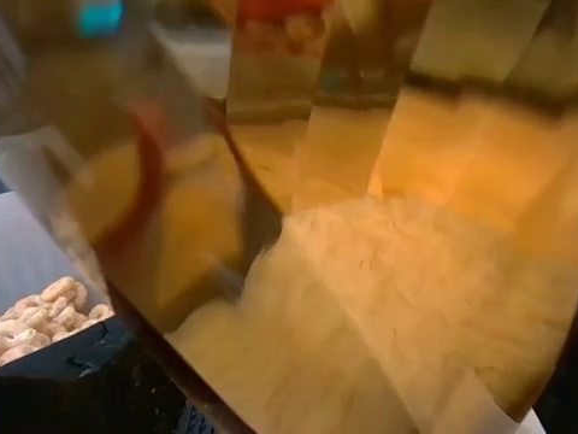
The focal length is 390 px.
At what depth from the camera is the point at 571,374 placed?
70mm

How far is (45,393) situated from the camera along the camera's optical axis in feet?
0.175

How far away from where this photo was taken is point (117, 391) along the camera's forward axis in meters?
0.068

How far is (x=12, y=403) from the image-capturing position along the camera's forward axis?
0.049 m

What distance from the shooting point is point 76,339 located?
7.1cm

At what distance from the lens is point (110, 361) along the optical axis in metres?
0.065

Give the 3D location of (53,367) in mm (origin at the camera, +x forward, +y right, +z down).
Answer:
(61, -36, 23)

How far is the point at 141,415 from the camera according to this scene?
75mm

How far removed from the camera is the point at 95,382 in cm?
6.2

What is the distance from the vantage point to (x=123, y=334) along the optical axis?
7.3 centimetres
